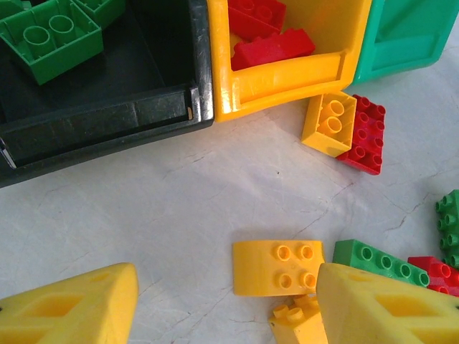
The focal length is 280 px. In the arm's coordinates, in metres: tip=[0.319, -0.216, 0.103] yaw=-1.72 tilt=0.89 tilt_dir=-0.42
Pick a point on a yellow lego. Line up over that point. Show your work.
Yellow lego: at (271, 268)
Spot straight below the gripper: (183, 283)
Offset right in the picture ≈ 0.048 m
Offset up in the picture ≈ 0.007 m
Picture right, in the arm's axes = (cos(yaw), sin(yaw)) = (cos(-1.72), sin(-1.72)) = (-0.149, -0.989)
Picture up, in the arm's axes = (-sin(yaw), cos(yaw)) = (0.989, -0.149)
Move = offset right × picture right + offset up × picture up = 0.048 × (-0.149, -0.989) + 0.007 × (0.989, -0.149) = (0.000, -0.049) m
Target = tip + move = (0.319, -0.216) + (0.000, -0.049) = (0.319, -0.265) m
Distance to move = √(0.000² + (-0.049)²) = 0.049 m
Already lined up (within 0.02 m)? 0.049 ≥ 0.02, so no
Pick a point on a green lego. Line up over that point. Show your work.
Green lego: at (354, 254)
Spot straight below the gripper: (183, 283)
Offset right in the picture ≈ 0.111 m
Offset up in the picture ≈ 0.018 m
Picture right, in the arm's axes = (cos(yaw), sin(yaw)) = (cos(-1.72), sin(-1.72)) = (-0.149, -0.989)
Picture up, in the arm's axes = (-sin(yaw), cos(yaw)) = (0.989, -0.149)
Move = offset right × picture right + offset up × picture up = 0.111 × (-0.149, -0.989) + 0.018 × (0.989, -0.149) = (0.001, -0.112) m
Target = tip + move = (0.319, -0.216) + (0.001, -0.112) = (0.320, -0.328) m
Distance to move = √(0.001² + (-0.112)²) = 0.112 m
Already lined up (within 0.02 m)? 0.112 ≥ 0.02, so no
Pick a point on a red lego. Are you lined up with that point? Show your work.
Red lego: at (363, 157)
Spot straight below the gripper: (183, 283)
Offset right in the picture ≈ 0.132 m
Offset up in the picture ≈ 0.090 m
Picture right, in the arm's axes = (cos(yaw), sin(yaw)) = (cos(-1.72), sin(-1.72)) = (-0.149, -0.989)
Picture up, in the arm's axes = (-sin(yaw), cos(yaw)) = (0.989, -0.149)
Move = offset right × picture right + offset up × picture up = 0.132 × (-0.149, -0.989) + 0.090 × (0.989, -0.149) = (0.069, -0.144) m
Target = tip + move = (0.319, -0.216) + (0.069, -0.144) = (0.388, -0.360) m
Distance to move = √(0.069² + (-0.144)²) = 0.160 m
Lined up (within 0.02 m)? 0.160 ≥ 0.02, so no
